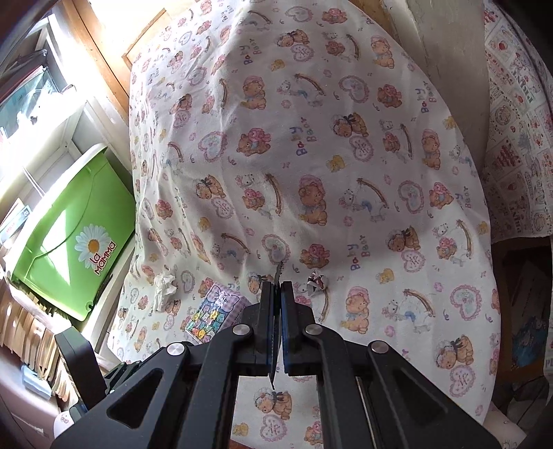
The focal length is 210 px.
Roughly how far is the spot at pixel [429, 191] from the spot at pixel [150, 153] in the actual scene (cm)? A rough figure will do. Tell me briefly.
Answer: Around 40 cm, point to point.
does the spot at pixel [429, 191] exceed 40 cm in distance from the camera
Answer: Nope
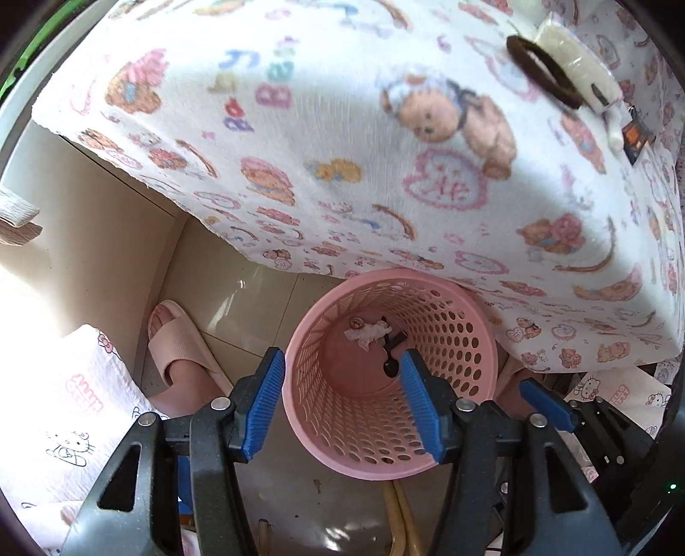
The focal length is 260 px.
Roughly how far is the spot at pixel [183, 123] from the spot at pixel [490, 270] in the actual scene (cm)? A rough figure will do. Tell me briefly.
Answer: Around 16 cm, point to point.
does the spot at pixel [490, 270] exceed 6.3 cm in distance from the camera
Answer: Yep
